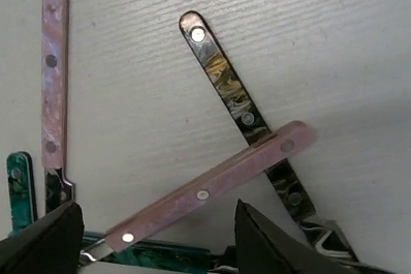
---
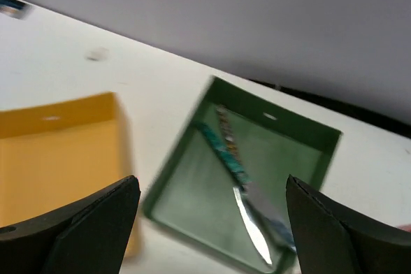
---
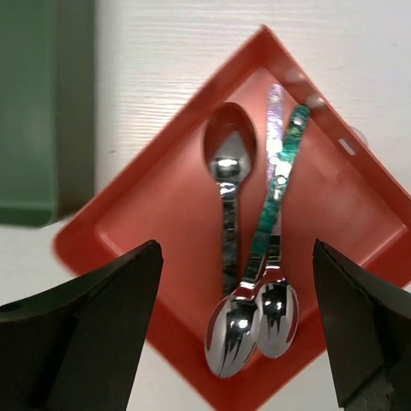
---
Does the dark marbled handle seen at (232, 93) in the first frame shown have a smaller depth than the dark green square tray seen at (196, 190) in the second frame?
yep
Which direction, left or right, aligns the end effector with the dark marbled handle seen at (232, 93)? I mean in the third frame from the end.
right
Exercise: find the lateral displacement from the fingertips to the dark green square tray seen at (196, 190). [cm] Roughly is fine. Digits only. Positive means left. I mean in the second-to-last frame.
+3
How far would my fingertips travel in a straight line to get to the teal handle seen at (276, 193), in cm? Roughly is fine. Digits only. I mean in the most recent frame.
11
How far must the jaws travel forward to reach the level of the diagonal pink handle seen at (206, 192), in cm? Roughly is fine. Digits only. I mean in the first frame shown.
4
